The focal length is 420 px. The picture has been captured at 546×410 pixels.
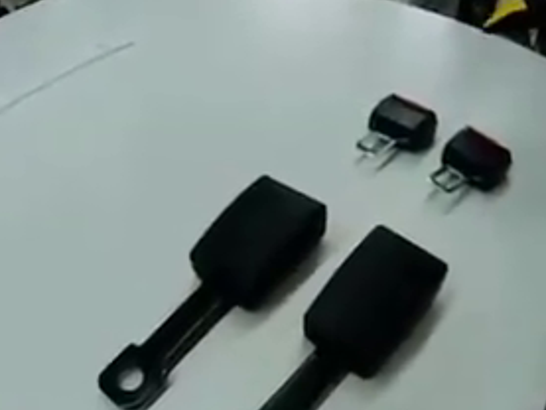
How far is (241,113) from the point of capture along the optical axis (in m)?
0.371

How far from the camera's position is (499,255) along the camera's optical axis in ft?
0.846

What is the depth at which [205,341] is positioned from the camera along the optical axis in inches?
8.37

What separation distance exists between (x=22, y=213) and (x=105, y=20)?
1.444ft

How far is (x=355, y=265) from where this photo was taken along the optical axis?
0.214 m

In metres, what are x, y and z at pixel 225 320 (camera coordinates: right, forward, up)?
(-0.026, 0.222, -0.063)

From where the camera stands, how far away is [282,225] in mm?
236

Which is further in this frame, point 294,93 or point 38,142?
point 294,93

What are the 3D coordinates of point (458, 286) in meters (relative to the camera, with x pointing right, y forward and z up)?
(0.116, 0.239, -0.049)

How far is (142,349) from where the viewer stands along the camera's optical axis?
201 millimetres

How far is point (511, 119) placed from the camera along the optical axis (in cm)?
39.1

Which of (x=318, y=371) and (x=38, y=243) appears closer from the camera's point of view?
(x=318, y=371)

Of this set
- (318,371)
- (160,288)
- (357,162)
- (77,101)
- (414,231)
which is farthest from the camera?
(77,101)

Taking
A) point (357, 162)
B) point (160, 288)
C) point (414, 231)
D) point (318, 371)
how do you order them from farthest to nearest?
point (357, 162)
point (414, 231)
point (160, 288)
point (318, 371)

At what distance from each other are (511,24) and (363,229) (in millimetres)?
202

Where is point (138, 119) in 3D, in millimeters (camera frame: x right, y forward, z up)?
(-122, 367, 80)

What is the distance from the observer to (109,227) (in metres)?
0.270

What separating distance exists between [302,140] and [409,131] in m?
0.089

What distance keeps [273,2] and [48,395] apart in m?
0.625

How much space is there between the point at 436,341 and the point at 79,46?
1.832ft

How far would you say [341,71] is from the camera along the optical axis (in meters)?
0.439

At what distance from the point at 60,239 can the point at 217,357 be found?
142 millimetres

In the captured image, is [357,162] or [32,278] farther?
[357,162]
